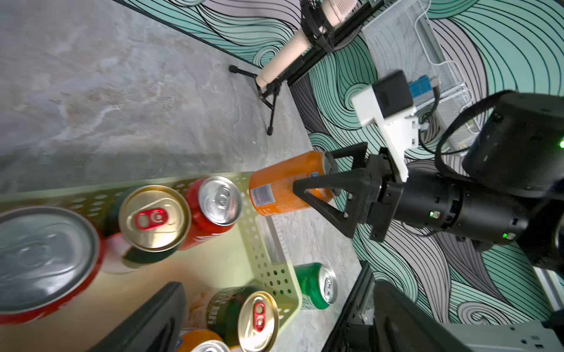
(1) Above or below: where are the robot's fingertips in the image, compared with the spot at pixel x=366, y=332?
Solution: Above
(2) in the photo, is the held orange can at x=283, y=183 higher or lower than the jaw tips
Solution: Higher
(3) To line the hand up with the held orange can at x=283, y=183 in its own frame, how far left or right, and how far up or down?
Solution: Right 0.2 in / down 1.1 in
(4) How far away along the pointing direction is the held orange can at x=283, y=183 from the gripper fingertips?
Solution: Approximately 6.3 in
